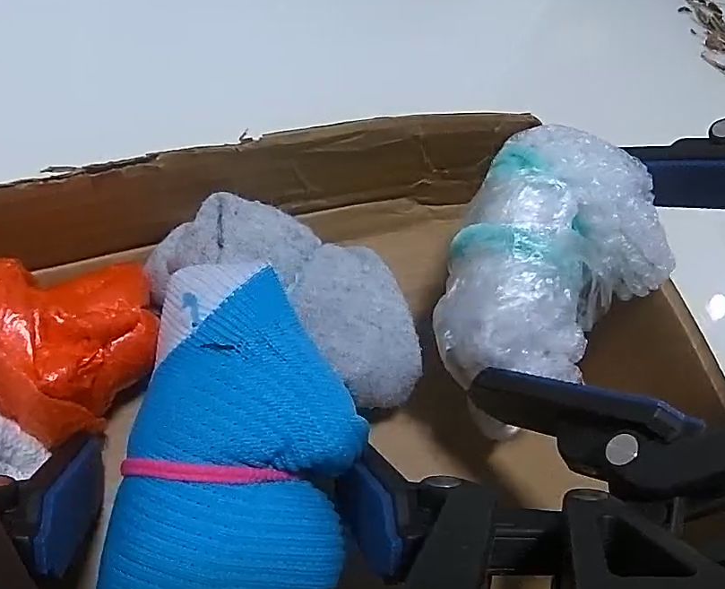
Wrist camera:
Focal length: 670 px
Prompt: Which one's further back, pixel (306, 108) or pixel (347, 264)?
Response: pixel (306, 108)

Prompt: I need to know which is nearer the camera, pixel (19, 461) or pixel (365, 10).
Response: pixel (19, 461)

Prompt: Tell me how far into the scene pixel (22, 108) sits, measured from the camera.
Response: 21.2 cm

